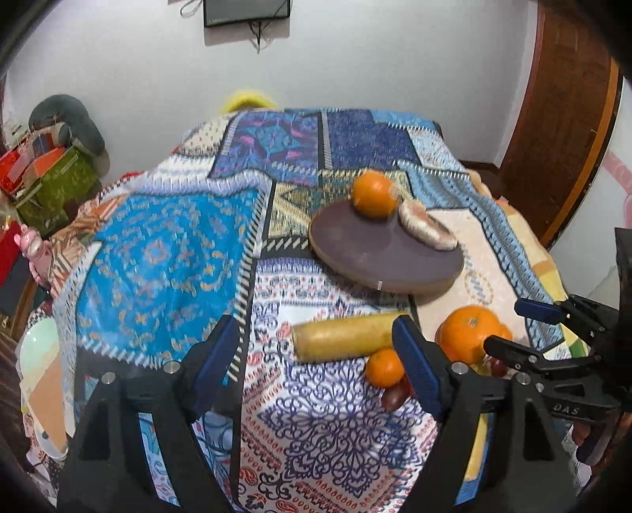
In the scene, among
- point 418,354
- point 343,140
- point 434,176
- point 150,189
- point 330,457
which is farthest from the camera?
point 343,140

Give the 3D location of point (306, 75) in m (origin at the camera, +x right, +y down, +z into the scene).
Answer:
(-0.054, -0.941, 1.021)

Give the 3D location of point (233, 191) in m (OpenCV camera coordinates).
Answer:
(-0.126, -0.094, 0.343)

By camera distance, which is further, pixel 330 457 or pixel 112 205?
pixel 112 205

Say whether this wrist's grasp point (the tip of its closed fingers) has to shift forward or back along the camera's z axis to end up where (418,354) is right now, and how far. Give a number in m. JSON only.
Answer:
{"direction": "back", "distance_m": 0.048}

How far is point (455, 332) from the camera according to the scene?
186mm

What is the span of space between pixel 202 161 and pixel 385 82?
4.136ft

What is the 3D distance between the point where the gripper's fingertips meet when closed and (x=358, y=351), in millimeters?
84

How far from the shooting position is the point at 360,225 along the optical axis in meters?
0.315

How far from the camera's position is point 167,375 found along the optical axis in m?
0.064

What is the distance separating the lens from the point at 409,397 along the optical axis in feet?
0.577

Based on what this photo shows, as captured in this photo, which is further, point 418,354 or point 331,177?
point 331,177

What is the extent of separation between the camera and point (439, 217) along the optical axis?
13.83 inches

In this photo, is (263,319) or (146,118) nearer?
(263,319)

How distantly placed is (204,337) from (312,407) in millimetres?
114

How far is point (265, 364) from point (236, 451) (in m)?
0.086

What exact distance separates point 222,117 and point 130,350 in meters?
0.511

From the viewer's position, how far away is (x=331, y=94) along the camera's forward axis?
1131 millimetres

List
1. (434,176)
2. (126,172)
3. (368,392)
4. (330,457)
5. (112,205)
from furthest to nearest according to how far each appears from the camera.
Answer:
(126,172) > (112,205) > (434,176) > (368,392) > (330,457)

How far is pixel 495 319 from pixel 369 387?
0.440ft

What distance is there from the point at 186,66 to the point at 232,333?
134.6cm

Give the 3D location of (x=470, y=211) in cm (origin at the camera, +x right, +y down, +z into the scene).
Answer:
(26.8, -7.6, 35.9)

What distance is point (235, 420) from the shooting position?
0.496ft

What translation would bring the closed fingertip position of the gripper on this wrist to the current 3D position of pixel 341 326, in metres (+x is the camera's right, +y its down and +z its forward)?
(0.020, 0.024, 0.062)

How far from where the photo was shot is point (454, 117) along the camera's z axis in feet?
4.430

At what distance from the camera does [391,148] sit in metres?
0.471

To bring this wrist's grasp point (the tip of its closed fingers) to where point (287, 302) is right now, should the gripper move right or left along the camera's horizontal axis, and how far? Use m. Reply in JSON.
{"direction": "left", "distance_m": 0.028}
